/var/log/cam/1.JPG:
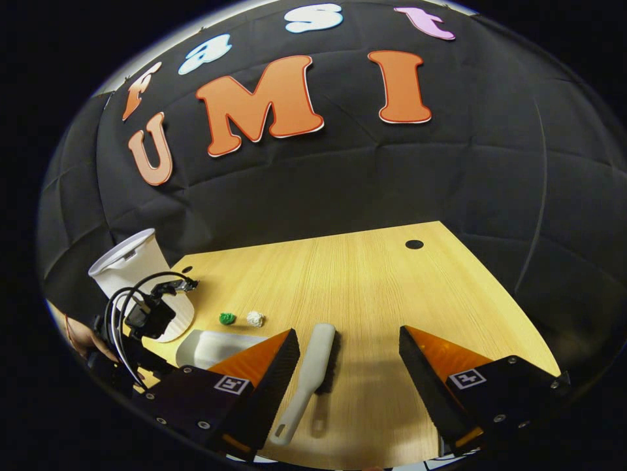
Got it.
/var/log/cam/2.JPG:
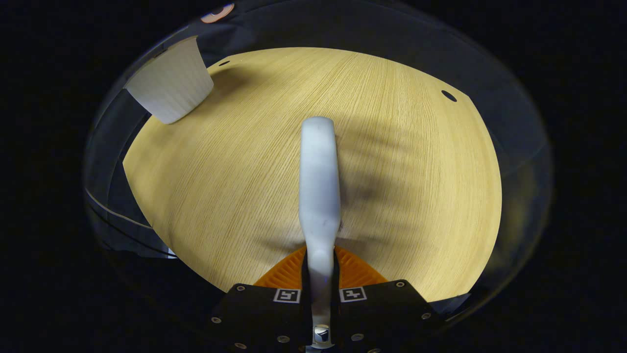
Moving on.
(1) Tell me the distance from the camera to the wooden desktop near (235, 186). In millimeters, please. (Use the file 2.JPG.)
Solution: It's 173 millimetres away.
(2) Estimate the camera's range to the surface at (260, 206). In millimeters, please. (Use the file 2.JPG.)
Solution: 165 millimetres, roughly.
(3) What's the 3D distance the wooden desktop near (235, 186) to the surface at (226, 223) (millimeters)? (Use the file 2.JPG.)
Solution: That's roughly 50 millimetres.
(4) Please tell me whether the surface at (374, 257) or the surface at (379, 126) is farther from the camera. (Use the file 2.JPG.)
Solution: That's the surface at (379, 126).
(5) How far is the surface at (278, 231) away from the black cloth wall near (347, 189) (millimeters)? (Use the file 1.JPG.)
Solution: approx 270 millimetres
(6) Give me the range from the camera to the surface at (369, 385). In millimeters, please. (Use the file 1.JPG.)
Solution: It's about 213 millimetres away.
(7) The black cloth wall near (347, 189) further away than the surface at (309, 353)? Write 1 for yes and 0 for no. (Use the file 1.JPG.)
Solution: 1
